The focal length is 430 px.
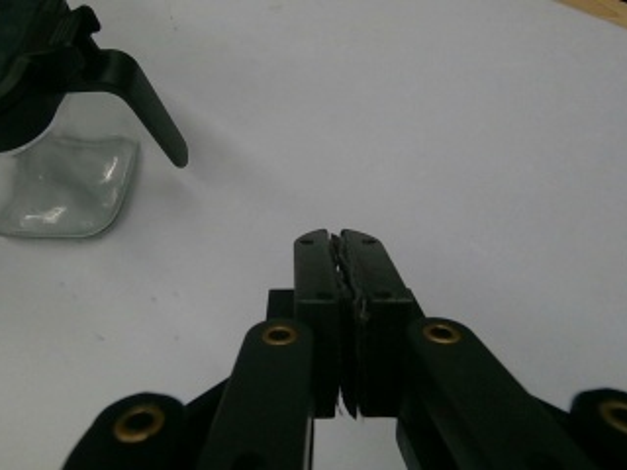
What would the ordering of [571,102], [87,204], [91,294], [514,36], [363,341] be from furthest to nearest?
[514,36], [571,102], [87,204], [91,294], [363,341]

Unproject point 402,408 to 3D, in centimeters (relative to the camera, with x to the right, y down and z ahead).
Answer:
(1.5, 2.9, 7.3)

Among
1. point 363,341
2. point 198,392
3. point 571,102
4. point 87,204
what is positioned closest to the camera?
point 363,341

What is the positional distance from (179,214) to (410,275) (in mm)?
115

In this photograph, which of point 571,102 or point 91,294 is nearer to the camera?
point 91,294

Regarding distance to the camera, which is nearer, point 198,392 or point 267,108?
point 198,392

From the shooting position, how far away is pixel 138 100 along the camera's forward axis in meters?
0.17

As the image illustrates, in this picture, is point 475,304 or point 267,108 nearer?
point 475,304

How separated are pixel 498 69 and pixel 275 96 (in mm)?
134

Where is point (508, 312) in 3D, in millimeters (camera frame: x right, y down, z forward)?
(82, 33, 182)

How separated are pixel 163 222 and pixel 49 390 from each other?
0.284 ft

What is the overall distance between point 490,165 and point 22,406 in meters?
0.24

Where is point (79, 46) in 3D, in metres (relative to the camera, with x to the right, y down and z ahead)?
(-0.083, -0.067, 0.147)

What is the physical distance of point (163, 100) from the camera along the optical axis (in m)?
0.25

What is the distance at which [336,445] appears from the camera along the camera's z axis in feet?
0.52

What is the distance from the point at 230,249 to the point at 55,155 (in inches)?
4.71

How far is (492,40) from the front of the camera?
0.889 ft

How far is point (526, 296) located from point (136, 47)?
271mm

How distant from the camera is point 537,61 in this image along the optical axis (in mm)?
260

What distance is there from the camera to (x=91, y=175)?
0.729 feet

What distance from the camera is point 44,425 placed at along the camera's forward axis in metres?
0.16

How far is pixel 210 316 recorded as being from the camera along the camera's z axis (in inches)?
7.20

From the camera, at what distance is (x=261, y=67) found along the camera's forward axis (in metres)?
0.26
